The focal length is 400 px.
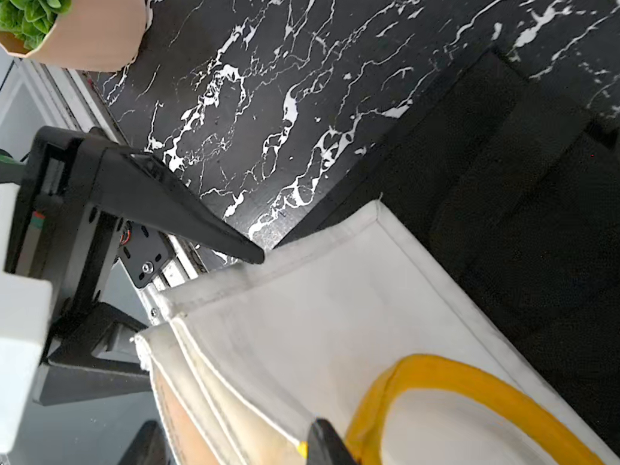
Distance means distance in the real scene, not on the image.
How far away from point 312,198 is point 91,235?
25.5cm

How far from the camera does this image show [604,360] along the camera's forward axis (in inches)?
12.12

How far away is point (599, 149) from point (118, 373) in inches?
12.13

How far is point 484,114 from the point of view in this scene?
1.037 ft

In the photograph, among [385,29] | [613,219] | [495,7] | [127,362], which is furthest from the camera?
[385,29]

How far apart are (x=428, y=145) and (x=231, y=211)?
0.649ft

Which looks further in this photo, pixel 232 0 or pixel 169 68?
pixel 169 68

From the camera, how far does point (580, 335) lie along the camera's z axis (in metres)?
0.31

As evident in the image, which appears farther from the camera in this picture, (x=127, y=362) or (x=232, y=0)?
(x=232, y=0)

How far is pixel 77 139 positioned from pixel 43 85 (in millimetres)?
516

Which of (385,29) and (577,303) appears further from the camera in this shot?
(385,29)

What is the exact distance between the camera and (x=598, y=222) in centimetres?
30.3

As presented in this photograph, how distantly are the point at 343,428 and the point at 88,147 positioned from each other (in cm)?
13.9

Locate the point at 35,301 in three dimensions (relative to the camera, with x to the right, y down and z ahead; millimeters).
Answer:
(-63, 15, 83)

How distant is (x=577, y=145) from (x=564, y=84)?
0.05 m

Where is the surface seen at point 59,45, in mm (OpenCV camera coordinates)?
(-251, -176, 356)

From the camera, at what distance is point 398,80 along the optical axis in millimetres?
351

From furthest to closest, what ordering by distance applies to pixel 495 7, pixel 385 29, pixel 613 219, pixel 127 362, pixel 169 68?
pixel 169 68 > pixel 385 29 > pixel 495 7 > pixel 613 219 > pixel 127 362

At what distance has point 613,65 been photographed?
0.30 metres

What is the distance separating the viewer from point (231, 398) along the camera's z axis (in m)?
0.15

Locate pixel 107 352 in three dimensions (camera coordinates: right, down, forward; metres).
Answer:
(-0.090, 0.049, 0.166)

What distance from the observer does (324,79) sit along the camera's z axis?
0.37 meters

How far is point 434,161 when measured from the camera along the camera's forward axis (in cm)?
33.2
